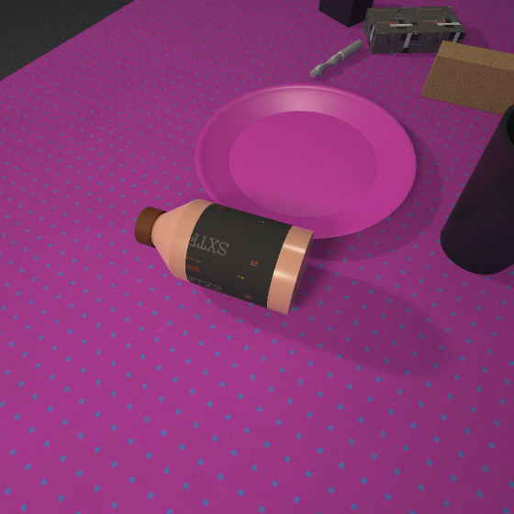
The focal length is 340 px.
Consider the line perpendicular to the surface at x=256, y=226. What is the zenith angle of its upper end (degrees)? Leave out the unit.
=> 16
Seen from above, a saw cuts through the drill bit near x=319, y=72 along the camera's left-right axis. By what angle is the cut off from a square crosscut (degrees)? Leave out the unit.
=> 47
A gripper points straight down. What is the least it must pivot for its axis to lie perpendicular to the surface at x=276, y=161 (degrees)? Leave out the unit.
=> 0
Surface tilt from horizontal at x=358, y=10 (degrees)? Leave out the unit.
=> 90
